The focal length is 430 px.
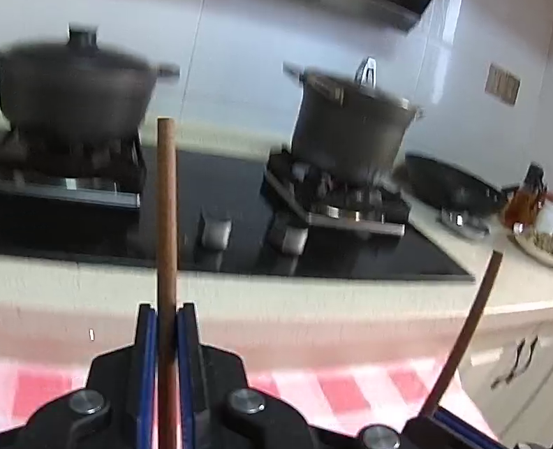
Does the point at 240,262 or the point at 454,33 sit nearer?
the point at 240,262

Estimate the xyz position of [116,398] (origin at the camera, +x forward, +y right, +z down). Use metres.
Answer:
(0.084, -0.033, 0.038)

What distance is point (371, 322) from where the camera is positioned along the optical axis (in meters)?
0.49

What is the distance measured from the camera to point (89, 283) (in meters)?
0.38

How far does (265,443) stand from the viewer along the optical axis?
0.233ft

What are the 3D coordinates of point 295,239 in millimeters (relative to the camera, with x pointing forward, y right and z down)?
(540, 23, 18)

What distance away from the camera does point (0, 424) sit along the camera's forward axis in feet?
0.97

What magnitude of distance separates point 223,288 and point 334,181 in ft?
1.05

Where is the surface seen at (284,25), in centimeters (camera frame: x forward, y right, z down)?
(89.2, 3.6, -43.8)

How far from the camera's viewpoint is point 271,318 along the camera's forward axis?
429mm

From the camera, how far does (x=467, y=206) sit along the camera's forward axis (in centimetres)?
97.5

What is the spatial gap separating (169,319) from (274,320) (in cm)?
31.7

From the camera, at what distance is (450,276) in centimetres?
65.6

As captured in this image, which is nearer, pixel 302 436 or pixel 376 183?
pixel 302 436

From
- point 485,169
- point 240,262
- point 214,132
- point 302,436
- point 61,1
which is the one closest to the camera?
point 302,436

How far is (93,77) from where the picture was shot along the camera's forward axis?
465 millimetres

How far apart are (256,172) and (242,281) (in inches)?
15.51

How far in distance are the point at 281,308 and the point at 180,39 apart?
2.082 ft

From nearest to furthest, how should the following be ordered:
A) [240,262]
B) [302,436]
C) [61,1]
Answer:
[302,436]
[240,262]
[61,1]

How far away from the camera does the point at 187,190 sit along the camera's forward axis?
0.65m

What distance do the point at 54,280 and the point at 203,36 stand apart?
65.7 centimetres

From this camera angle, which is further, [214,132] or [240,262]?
[214,132]

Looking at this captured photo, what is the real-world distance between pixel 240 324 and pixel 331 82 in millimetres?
405
